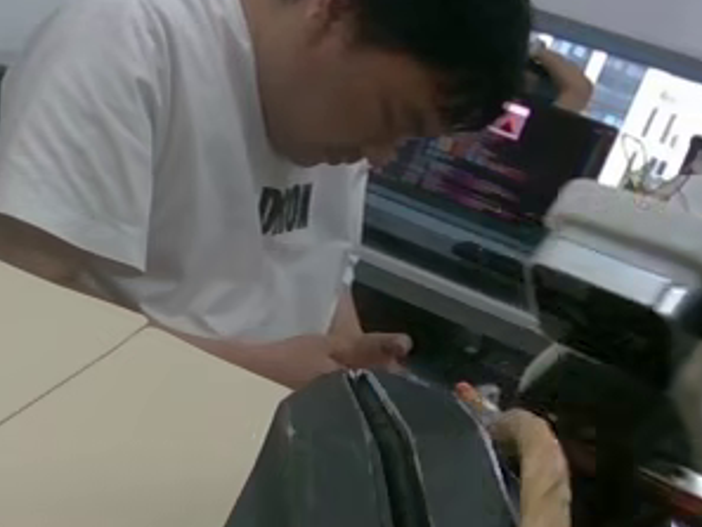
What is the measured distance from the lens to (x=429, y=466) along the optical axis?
7.1cm

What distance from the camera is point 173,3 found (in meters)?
0.884

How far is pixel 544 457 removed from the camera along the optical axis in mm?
75

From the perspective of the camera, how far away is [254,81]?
91.5 cm

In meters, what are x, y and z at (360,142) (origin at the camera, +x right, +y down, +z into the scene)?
(0.007, -0.116, 0.912)

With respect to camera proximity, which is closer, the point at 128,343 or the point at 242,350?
the point at 128,343

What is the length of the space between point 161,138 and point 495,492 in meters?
0.839

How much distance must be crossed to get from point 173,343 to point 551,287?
0.441 metres

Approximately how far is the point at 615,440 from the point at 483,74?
0.606 metres

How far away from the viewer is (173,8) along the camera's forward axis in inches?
34.71

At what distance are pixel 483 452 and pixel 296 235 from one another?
969 mm

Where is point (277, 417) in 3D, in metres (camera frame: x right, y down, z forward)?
(-0.007, 0.014, 0.081)

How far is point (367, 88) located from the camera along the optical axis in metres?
0.865

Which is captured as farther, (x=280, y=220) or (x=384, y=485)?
(x=280, y=220)

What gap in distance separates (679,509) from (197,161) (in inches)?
27.00

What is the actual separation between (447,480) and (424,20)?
791 millimetres

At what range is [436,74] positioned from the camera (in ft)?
2.771

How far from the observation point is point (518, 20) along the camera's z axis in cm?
84.4

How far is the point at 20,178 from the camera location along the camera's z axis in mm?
801

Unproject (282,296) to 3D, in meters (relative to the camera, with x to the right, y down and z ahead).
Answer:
(-0.077, 0.036, 1.031)

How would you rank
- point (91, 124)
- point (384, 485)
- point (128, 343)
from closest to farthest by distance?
point (384, 485), point (128, 343), point (91, 124)

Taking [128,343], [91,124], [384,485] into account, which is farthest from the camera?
[91,124]

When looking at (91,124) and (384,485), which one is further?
(91,124)
